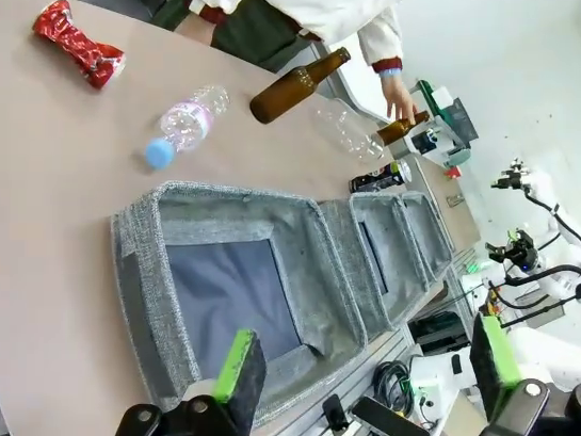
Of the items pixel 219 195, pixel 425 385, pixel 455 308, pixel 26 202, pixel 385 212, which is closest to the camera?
pixel 26 202

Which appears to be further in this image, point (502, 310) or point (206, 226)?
point (502, 310)

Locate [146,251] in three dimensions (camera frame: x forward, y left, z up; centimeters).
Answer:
(30.8, 12.1, -2.7)

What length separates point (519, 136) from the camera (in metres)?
2.83

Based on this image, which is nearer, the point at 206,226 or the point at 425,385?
the point at 206,226

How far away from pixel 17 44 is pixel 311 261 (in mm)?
474

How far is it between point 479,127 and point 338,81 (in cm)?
232.5

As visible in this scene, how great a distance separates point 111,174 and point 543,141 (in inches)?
130.83

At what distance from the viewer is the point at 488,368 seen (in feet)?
0.34

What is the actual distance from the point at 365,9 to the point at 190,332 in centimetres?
74.9

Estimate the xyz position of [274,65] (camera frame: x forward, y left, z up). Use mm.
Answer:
(854, 38, 355)

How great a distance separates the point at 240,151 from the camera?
0.58 meters

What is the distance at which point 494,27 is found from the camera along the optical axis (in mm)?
2510

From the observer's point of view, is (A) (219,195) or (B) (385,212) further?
(B) (385,212)

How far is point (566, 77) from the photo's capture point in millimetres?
2566

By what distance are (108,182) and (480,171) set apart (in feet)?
10.58

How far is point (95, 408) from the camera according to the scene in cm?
26.8

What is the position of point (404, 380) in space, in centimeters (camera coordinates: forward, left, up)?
(94.1, -30.4, -43.2)

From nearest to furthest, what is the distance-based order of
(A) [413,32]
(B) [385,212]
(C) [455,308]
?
1. (B) [385,212]
2. (C) [455,308]
3. (A) [413,32]

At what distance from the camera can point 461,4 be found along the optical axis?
89.50 inches

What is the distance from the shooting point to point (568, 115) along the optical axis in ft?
8.45

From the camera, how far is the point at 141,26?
1.676ft

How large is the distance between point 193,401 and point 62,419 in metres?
0.24
